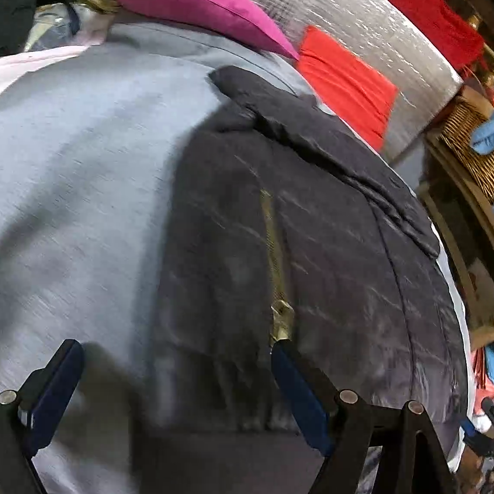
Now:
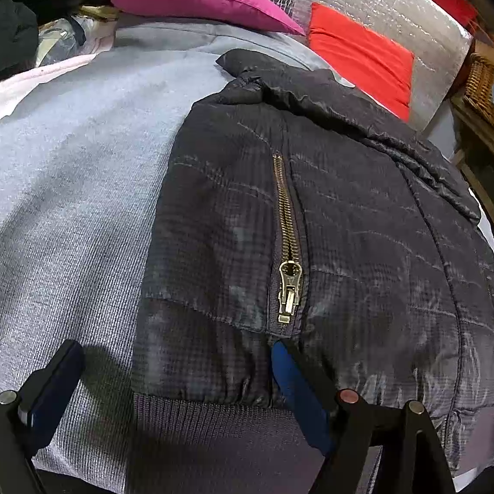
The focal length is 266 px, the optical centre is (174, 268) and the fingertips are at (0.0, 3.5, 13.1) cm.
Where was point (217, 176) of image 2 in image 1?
[217, 216]
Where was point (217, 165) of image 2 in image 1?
[217, 204]
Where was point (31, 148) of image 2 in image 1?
[19, 150]
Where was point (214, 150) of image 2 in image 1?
[218, 184]
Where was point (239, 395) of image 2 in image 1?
[238, 425]
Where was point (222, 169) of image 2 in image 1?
[221, 208]
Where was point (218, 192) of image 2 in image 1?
[218, 233]
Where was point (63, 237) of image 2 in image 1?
[61, 265]
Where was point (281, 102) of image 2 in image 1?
[271, 131]
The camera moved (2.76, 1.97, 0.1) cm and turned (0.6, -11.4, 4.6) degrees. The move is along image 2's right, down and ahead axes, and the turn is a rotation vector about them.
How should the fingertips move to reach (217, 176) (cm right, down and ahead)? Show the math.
Same point in image 1: (217, 216)
Lens distortion: small
Without the rotation = (217, 216) rotated by (-0.6, 11.4, -4.6) degrees = (269, 211)
Disparity in x = 269 - 217 = 52 px
Pixels from centre = 269 - 174 = 95 px
Depth = (focal length * move right - pixels from centre * move ahead) / disparity = (266 * 2.76 - 95 * 0.1) / 52 = (734.16 - 9.5) / 52 = 724.66 / 52 = 13.9 cm
Right of the camera: about 2.4 cm
Down from the camera: about -5.0 cm
Offset = (right, down, depth) - fingertips = (2.4, -5.0, 13.9) - (0.0, 3.5, 13.1) = (2.4, -8.5, 0.8) cm
Between the fingers? no
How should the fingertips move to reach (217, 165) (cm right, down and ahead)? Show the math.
Same point in image 1: (217, 204)
Lens distortion: small
Without the rotation = (217, 204) rotated by (-0.6, 11.4, -4.6) degrees = (268, 198)
Disparity in x = 268 - 217 = 51 px
Pixels from centre = 268 - 174 = 94 px
Depth = (focal length * move right - pixels from centre * move ahead) / disparity = (266 * 2.76 - 94 * 0.1) / 51 = (734.16 - 9.4) / 51 = 724.76 / 51 = 14.2 cm
Right of the camera: about 2.5 cm
Down from the camera: about -5.8 cm
Offset = (right, down, depth) - fingertips = (2.5, -5.8, 14.2) - (0.0, 3.5, 13.1) = (2.5, -9.3, 1.1) cm
Between the fingers? no
